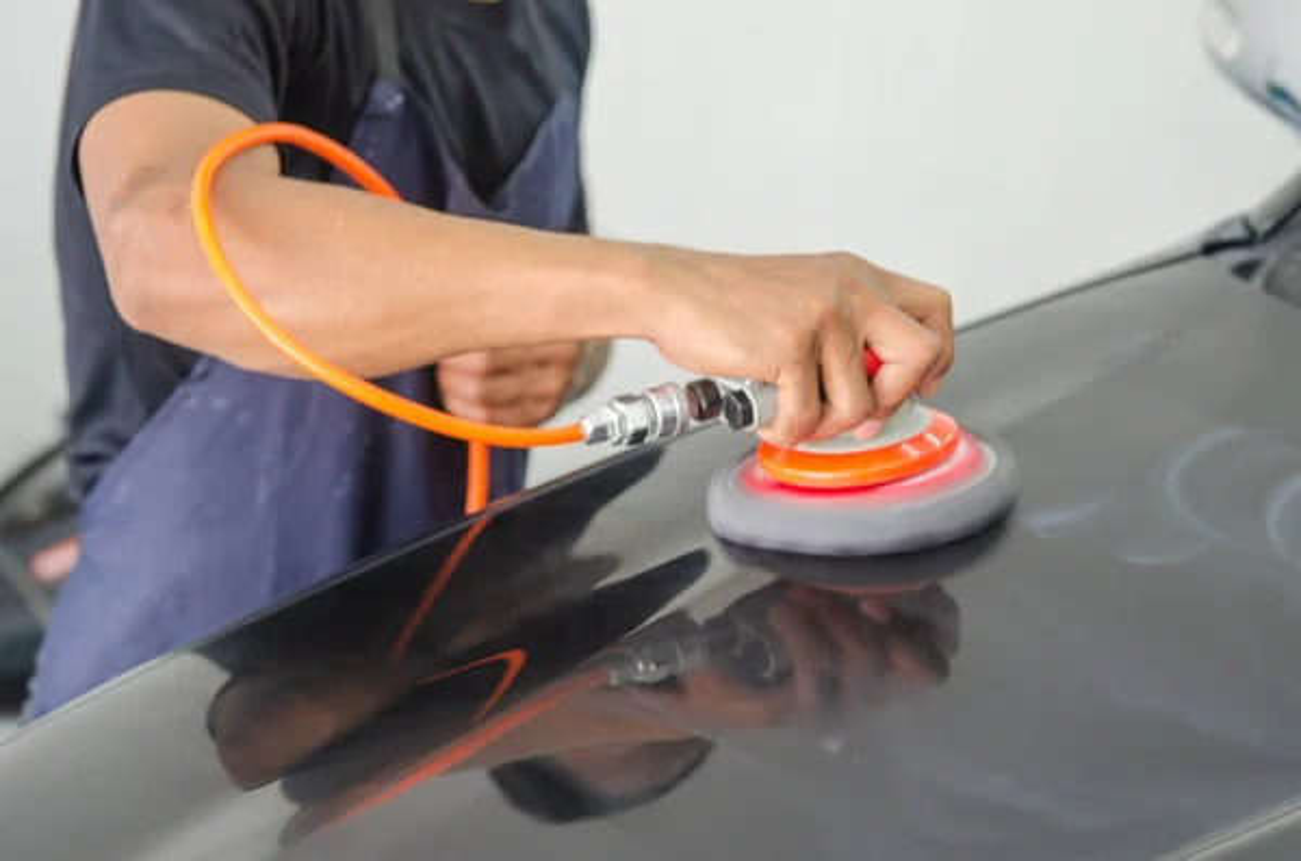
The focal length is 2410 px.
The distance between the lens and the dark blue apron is 55.9in.
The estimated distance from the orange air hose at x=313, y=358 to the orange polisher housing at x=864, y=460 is 10.5in.
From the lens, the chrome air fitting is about 44.6in away.
